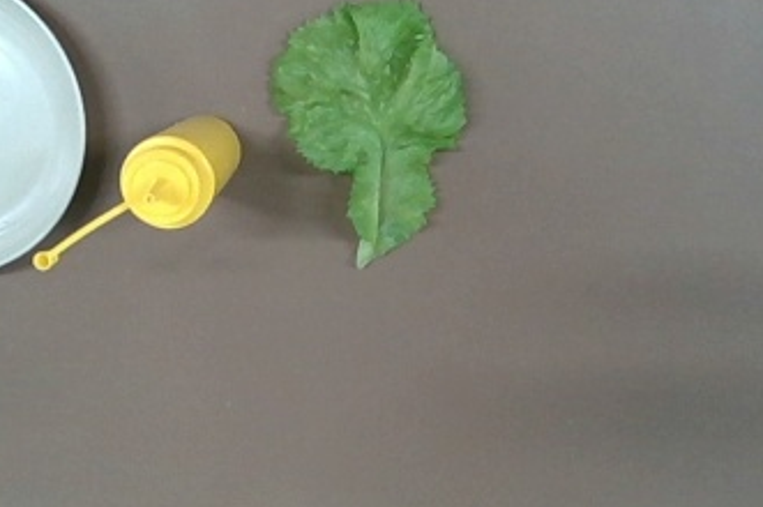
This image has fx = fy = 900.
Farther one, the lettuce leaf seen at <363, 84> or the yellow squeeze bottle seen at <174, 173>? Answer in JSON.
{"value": "lettuce leaf"}
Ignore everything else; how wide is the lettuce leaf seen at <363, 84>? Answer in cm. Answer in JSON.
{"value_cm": 10.6}
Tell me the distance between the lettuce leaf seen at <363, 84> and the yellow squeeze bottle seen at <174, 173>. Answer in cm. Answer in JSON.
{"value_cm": 17.1}
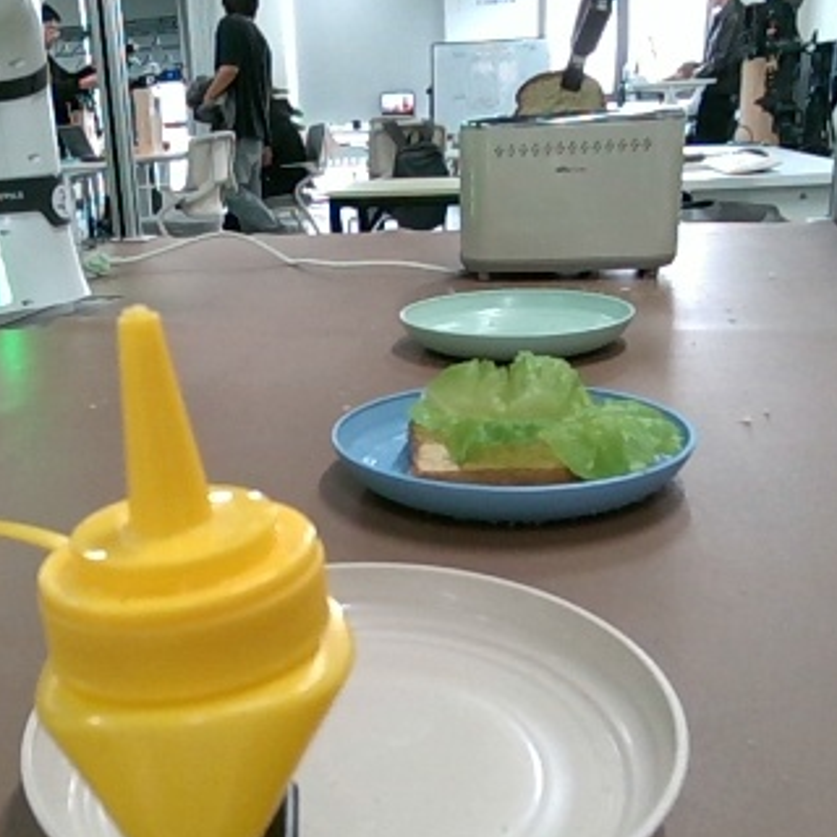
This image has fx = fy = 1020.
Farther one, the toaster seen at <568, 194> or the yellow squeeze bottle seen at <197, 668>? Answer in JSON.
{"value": "toaster"}
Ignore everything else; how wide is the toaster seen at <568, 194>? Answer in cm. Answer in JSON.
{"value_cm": 24.4}
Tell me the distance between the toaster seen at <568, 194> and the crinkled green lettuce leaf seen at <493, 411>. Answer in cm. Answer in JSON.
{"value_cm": 68.9}
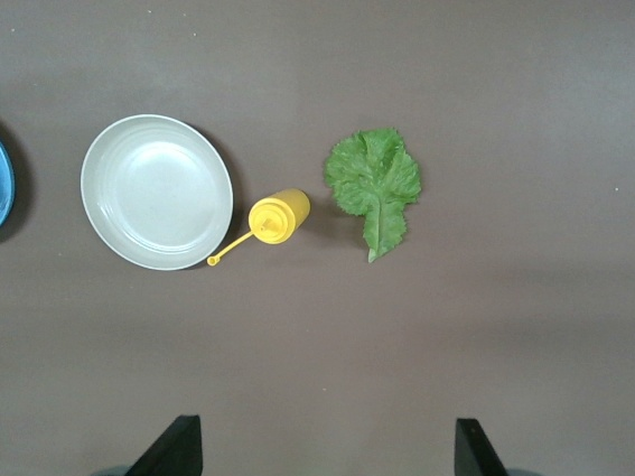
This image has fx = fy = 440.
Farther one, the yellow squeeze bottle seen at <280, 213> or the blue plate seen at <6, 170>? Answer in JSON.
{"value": "blue plate"}
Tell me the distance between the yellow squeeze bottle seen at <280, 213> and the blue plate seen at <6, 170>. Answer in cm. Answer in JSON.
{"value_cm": 40.7}
